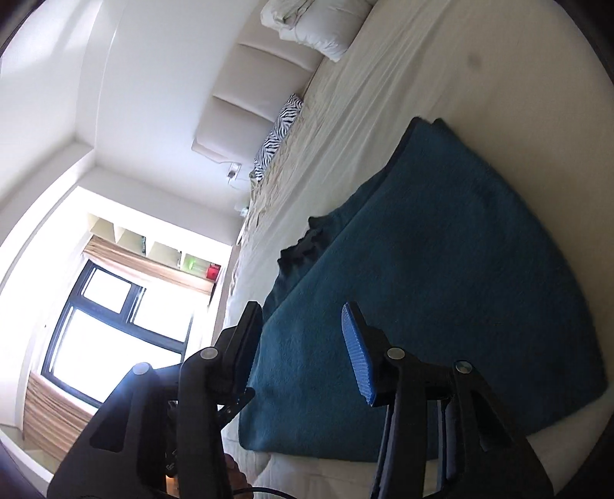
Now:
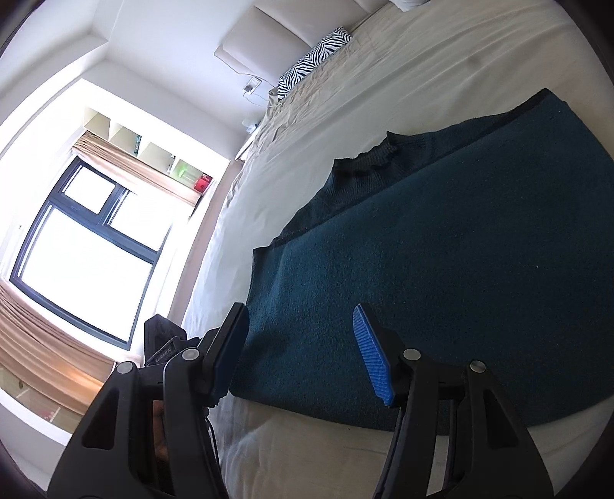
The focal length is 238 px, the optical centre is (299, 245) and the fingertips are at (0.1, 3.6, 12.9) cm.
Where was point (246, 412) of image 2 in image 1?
[252, 462]
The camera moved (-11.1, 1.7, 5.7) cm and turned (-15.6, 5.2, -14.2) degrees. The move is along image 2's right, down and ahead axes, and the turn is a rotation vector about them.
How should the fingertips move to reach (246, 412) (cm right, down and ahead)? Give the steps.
In image 1: (252, 462)
Lens distortion: too large to triangulate
Estimated depth: about 24.9 cm
Right of the camera: about -6.9 cm
Down from the camera: about 22.0 cm
From the fingertips = (right, down, depth) - fingertips = (-6.9, 22.0, 24.9) - (0.1, 3.6, 12.9) = (-7.0, 18.4, 12.0) cm
Is that point where the fingertips would close? no
